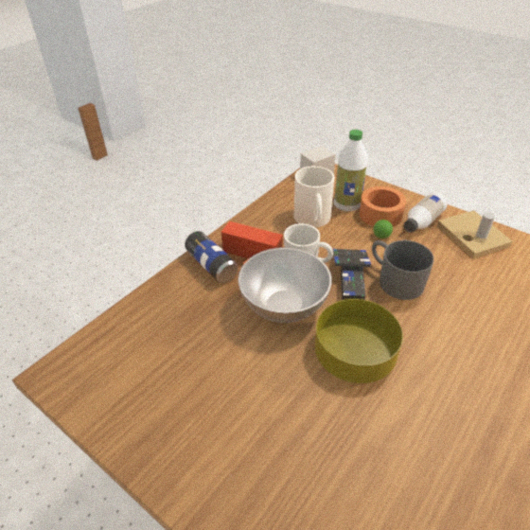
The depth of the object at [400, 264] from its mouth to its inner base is 0.074m.
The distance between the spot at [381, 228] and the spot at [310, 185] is 0.203m.
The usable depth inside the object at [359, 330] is 0.048m.
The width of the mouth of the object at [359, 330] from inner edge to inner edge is 0.146m.
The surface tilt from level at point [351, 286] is 0 deg.
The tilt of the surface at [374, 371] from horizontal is 89 deg.
